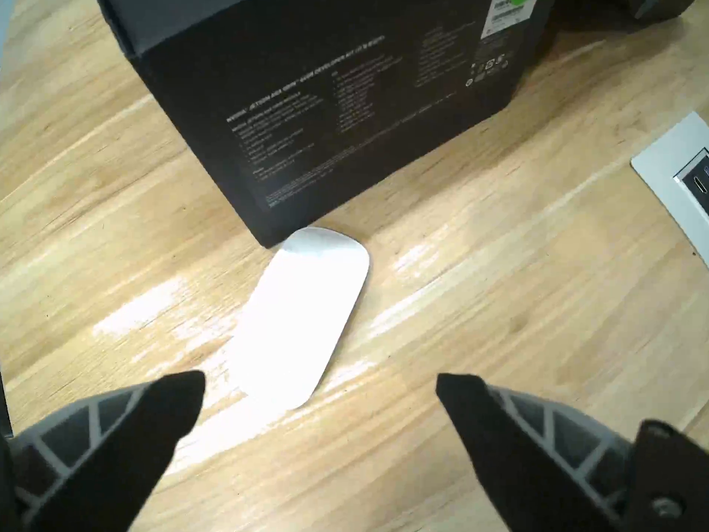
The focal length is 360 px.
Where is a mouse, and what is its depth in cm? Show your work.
Pixel: (300, 317)
Edge pixels: (258, 397), (335, 231)
Span in pixels = √((335 − 258)² + (397 − 231)²) = 183 px
Real span ≈ 11.1 cm
Distance = focal length × real span / span in pixels = 360 × 11.1 / 183 = 21.8 cm
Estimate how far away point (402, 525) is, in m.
0.184
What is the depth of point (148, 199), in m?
0.264
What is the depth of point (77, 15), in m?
0.362
